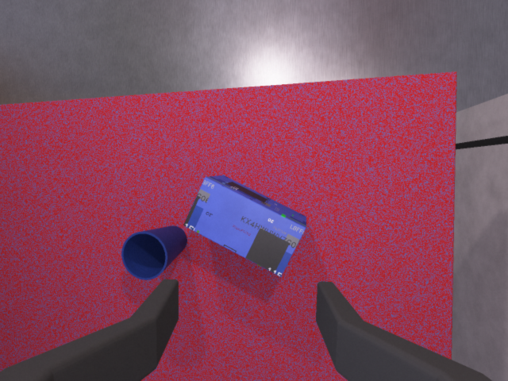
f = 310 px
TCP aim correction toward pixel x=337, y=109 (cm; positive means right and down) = +14, -13
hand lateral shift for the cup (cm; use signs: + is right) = -16
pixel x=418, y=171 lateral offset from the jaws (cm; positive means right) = +26
